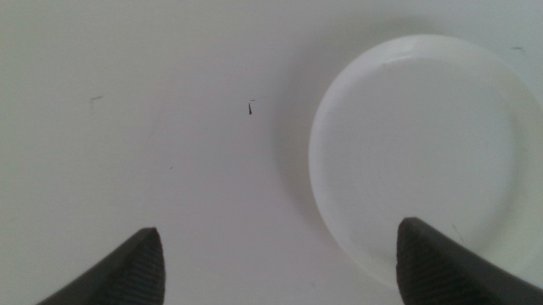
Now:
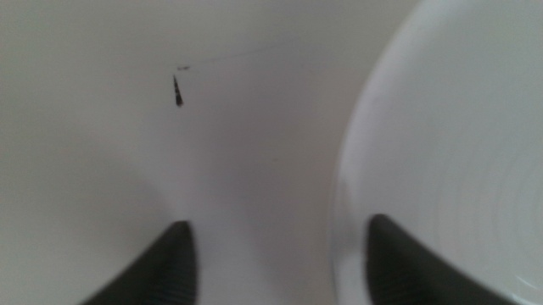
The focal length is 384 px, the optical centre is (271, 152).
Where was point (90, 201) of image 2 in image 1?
[208, 176]
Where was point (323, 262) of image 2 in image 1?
[315, 210]
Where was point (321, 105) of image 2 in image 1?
[313, 135]
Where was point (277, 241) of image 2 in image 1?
[293, 199]
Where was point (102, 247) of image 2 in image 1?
[212, 198]
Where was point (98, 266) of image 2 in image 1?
[210, 206]
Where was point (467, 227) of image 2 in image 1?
[388, 195]
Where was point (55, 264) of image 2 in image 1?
[192, 205]
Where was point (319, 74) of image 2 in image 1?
[311, 121]
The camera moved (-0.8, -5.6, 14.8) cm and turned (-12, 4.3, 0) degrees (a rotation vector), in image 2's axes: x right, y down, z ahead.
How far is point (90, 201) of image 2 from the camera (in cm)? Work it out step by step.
In image 1: (208, 176)
Lens distortion: small
Without the rotation = (208, 176) rotated by (12, -4.3, 0) degrees = (177, 95)
Shift in y = 95 - 201 = -106 px
Pixels from centre = 95 - 152 = -57 px
Depth = (focal length * move down - pixels from centre * move ahead) / shift = (384 * (-5.6) - (-57) * 14.8) / (-106) = (-2150.4 - (-843.6)) / (-106) = -1306.8 / (-106) = 12.3 cm
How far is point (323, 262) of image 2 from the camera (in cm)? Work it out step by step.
In image 1: (315, 210)
Lens distortion: small
Without the rotation = (315, 210) rotated by (12, -4.3, 0) degrees = (286, 129)
Shift in y = 129 - 262 = -133 px
Pixels from centre = 129 - 152 = -23 px
Depth = (focal length * move down - pixels from centre * move ahead) / shift = (384 * (-5.6) - (-23) * 14.8) / (-133) = (-2150.4 - (-340.4)) / (-133) = -1810 / (-133) = 13.6 cm
